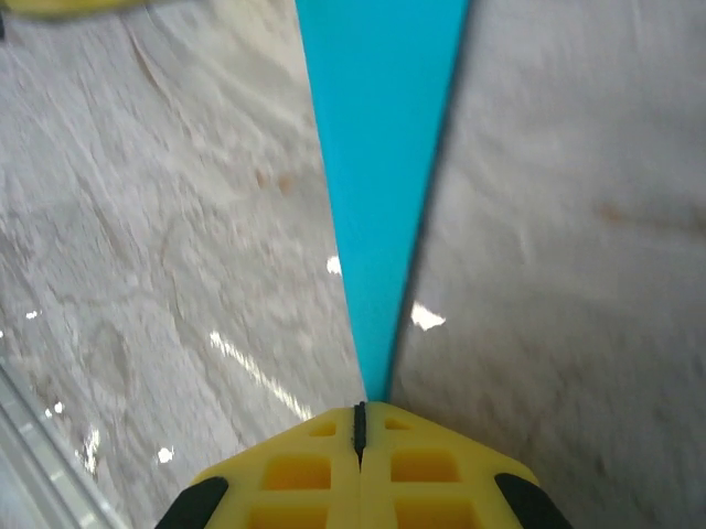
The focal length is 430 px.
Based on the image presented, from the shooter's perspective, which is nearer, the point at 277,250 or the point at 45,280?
the point at 277,250

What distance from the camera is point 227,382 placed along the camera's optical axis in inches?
4.96

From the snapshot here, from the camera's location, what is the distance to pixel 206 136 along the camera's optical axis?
11.5 cm

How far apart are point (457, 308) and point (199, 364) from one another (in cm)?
8.8

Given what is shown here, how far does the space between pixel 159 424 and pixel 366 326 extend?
105 millimetres

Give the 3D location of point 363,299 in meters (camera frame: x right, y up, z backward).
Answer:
(0.002, -0.007, -0.090)

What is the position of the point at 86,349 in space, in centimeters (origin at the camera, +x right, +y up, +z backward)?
(-11.1, -3.5, -17.7)

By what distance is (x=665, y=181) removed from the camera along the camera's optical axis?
0.061 meters

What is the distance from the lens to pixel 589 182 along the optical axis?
0.218 ft

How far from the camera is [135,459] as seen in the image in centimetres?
16.8

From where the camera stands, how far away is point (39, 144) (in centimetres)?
17.3

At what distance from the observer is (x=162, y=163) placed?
0.419 feet

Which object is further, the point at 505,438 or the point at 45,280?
the point at 45,280

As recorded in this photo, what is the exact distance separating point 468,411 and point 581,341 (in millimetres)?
26

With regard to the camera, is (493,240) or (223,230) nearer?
(493,240)

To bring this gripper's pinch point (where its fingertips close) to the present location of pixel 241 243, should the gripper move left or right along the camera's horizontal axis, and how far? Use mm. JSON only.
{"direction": "left", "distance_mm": 31}

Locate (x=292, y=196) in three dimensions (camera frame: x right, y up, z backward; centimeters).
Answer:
(-1.4, 1.6, -10.1)

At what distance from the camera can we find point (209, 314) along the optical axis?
0.414 ft

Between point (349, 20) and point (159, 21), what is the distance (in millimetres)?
68

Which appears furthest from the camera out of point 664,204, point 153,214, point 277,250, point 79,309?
point 79,309

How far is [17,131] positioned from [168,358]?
0.128m

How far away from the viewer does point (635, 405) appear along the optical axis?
2.65 inches

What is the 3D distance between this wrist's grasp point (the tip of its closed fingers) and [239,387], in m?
0.045

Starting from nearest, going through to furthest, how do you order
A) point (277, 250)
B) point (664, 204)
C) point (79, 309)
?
point (664, 204), point (277, 250), point (79, 309)

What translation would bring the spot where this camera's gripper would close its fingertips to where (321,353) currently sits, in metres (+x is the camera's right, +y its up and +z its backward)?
(-0.009, 0.014, -0.010)

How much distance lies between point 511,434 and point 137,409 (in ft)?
0.456

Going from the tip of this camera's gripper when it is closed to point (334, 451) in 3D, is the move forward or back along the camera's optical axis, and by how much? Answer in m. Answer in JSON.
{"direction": "back", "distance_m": 0.022}
